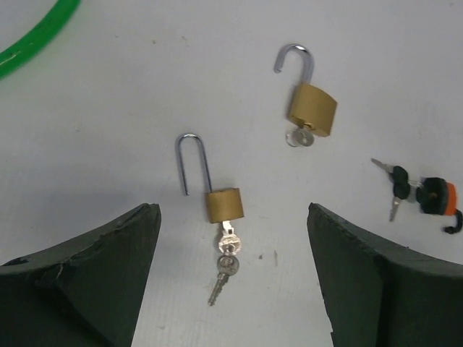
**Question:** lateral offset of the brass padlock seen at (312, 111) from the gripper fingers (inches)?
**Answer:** 3.1 in right.

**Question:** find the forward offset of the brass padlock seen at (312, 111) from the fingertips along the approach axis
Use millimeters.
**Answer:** Approx. 148 mm.

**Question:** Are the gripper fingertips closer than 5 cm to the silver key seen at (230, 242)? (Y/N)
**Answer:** N.

